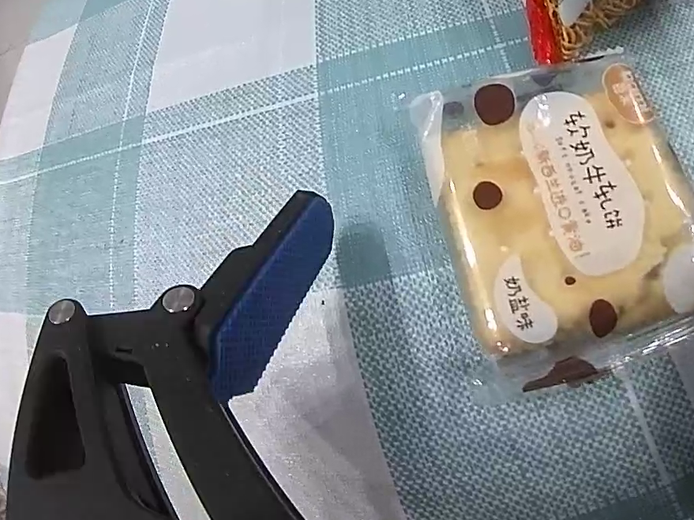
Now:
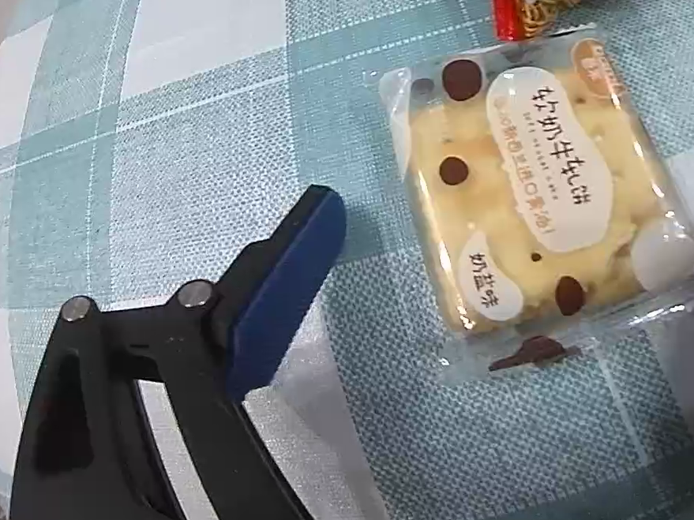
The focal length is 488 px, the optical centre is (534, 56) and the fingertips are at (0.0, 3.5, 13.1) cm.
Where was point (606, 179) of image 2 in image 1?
[637, 203]
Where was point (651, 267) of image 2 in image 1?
[681, 290]
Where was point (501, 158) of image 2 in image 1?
[534, 182]
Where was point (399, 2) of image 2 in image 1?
[429, 23]
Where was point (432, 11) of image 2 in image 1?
[463, 33]
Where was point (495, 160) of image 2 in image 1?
[528, 184]
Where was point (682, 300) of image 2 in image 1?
out of view
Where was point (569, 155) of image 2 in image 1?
[602, 179]
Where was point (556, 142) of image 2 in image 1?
[588, 167]
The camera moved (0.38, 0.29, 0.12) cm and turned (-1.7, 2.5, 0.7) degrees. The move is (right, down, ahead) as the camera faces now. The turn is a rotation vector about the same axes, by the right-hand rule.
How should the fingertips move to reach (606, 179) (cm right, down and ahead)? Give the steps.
Same point in image 1: (637, 203)
Lens distortion: too large to triangulate
Depth ≈ 12.7 cm
Right of the camera = (x − centre x) × depth / focal length = (606 − 534) × 12.7 / 488 = 1.9 cm
Down from the camera = (y − centre y) × depth / focal length = (179 − 56) × 12.7 / 488 = 3.2 cm
Offset = (right, down, depth) − fingertips = (1.9, 3.2, 12.7) − (0.0, 3.5, 13.1) = (1.9, -0.3, -0.4) cm
If I closed now, would that point be between the fingertips? yes
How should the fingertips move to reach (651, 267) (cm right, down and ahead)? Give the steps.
Same point in image 1: (681, 290)
Lens distortion: too large to triangulate
Depth ≈ 11.3 cm
Right of the camera ≈ 3.0 cm
Down from the camera ≈ 5.4 cm
Offset = (right, down, depth) − fingertips = (3.0, 5.4, 11.3) − (0.0, 3.5, 13.1) = (3.0, 1.9, -1.8) cm
If I closed now, would that point be between the fingertips? maybe
